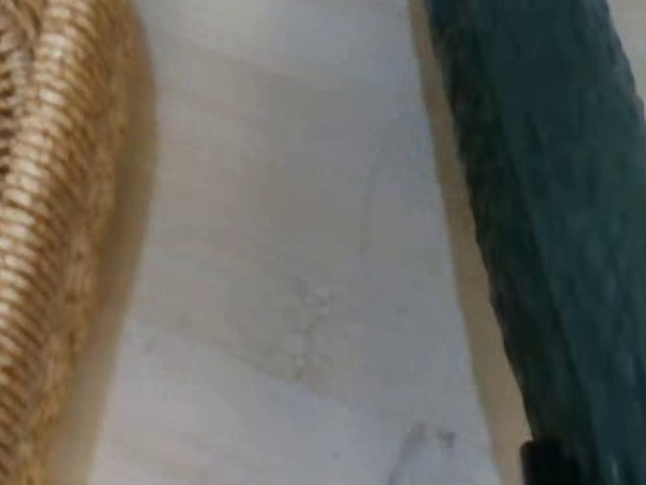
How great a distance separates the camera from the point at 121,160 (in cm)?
30.3

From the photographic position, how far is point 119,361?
28.0cm

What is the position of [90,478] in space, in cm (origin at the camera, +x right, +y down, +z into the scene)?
(-5.2, 5.3, 27.0)

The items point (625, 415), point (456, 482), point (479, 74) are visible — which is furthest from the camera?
point (456, 482)

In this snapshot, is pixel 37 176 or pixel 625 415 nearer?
pixel 625 415

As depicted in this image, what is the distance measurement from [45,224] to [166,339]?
0.235 feet

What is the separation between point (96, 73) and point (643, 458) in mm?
128

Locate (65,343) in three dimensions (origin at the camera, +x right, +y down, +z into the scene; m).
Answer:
(-0.051, 0.020, 0.242)

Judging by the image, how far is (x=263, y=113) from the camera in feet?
0.981

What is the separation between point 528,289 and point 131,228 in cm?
13.8

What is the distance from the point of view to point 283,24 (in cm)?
30.9

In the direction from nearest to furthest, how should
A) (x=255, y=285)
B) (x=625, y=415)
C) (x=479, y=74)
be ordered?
(x=625, y=415) → (x=479, y=74) → (x=255, y=285)

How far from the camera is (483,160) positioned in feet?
0.647

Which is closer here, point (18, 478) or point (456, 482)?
point (18, 478)

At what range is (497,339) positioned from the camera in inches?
10.22

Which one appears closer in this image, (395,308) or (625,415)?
(625,415)

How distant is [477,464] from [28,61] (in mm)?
156

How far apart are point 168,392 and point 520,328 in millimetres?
115

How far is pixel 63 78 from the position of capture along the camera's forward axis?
220 mm

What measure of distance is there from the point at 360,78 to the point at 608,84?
0.110 metres

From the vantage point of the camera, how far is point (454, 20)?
0.693 feet

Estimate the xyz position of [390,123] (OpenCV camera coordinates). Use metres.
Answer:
(0.016, -0.029, 0.289)

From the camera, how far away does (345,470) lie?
0.840 feet
